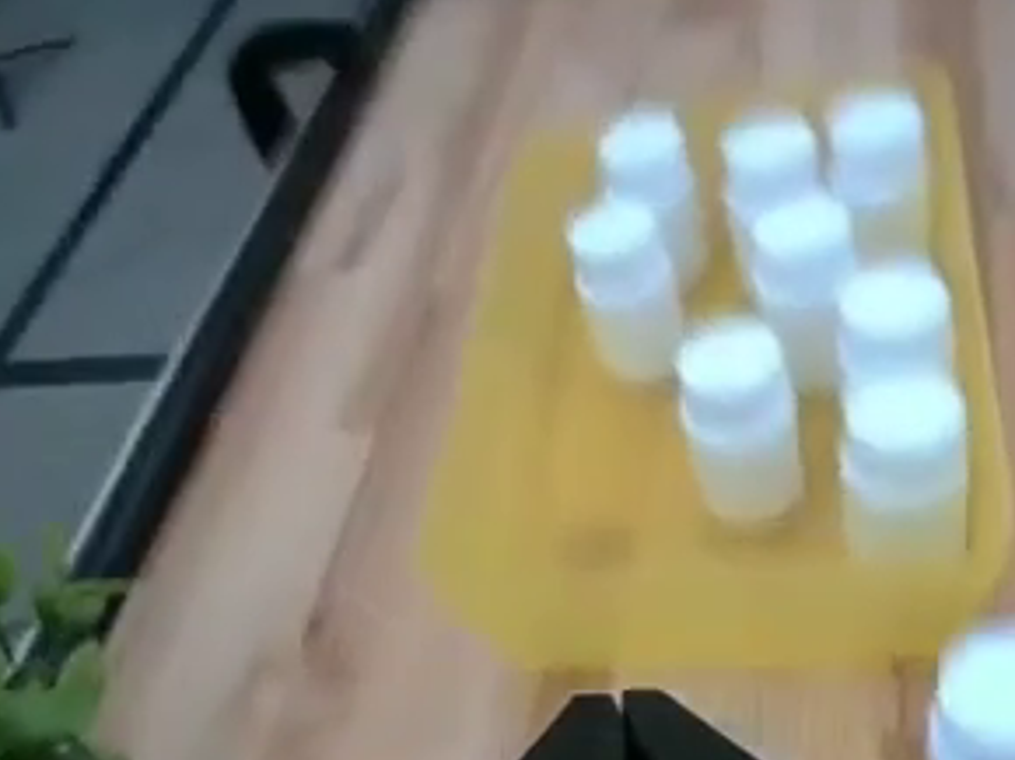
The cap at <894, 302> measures 0.034 metres across.
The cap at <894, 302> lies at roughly 0.374 metres from the camera.
